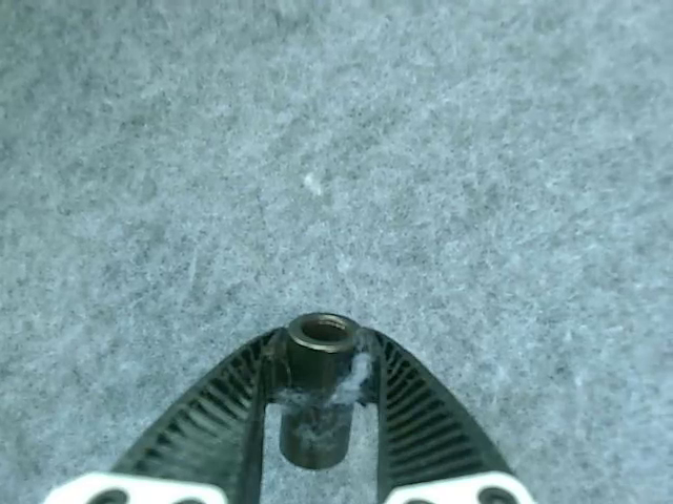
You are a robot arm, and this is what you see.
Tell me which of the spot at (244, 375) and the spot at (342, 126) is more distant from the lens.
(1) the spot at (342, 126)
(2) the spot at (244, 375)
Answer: (1)
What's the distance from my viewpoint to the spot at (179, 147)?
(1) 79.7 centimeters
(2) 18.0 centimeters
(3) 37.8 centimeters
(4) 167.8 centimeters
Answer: (2)
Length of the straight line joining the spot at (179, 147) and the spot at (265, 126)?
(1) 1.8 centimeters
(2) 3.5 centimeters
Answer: (2)
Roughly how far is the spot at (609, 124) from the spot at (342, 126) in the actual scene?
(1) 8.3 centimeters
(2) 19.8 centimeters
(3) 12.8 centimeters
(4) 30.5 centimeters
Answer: (1)
